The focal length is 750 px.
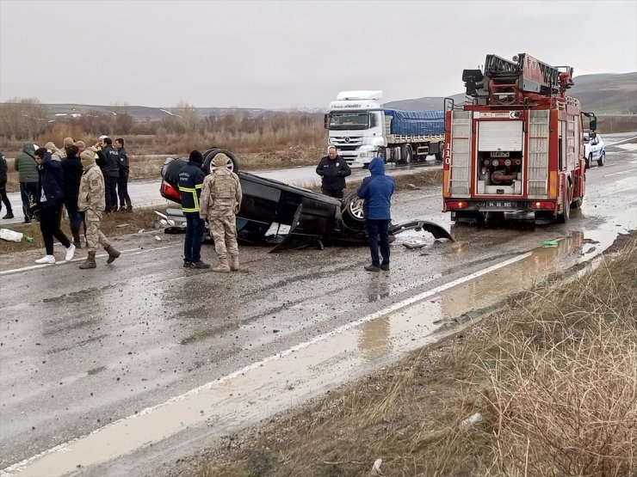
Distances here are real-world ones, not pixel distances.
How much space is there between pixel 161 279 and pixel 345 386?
4.80m

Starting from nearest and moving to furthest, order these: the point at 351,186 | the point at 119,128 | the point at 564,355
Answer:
the point at 564,355 < the point at 351,186 < the point at 119,128

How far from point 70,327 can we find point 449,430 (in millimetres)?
4698

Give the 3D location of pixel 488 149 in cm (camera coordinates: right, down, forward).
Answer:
(335, -175, 1477)

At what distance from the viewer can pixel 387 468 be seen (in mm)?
4121

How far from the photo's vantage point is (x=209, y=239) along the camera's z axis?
43.5 feet

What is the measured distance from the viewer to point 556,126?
1434 centimetres

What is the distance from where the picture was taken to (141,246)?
43.0 feet

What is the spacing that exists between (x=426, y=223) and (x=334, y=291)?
14.4ft

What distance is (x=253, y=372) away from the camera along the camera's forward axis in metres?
6.43

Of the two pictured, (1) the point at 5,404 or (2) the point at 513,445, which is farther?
(1) the point at 5,404

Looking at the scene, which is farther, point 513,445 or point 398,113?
point 398,113

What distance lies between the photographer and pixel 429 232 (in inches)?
551

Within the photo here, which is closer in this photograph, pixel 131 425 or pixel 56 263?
pixel 131 425

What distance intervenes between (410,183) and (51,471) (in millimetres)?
21863

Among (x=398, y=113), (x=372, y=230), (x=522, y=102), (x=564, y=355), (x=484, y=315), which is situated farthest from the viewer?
(x=398, y=113)

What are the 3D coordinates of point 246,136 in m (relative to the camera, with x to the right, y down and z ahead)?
(-5.25, -7.49, 54.72)

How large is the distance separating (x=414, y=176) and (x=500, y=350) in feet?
69.4

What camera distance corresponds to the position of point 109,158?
1516cm

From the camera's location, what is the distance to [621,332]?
615cm

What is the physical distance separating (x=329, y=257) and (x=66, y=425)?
6922mm

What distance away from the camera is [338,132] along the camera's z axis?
32.0m

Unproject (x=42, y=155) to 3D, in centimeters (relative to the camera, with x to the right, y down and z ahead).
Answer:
(-438, -131, 1188)
